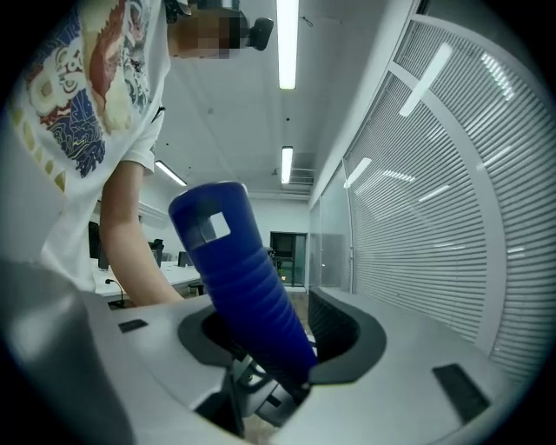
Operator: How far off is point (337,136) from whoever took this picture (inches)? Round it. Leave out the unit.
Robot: 76
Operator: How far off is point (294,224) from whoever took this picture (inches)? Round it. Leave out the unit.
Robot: 172
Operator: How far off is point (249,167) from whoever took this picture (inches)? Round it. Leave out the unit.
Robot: 148
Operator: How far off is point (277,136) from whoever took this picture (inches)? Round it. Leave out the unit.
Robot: 109
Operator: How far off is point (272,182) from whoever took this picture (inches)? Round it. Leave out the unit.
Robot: 176
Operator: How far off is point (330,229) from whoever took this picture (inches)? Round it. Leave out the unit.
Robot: 89
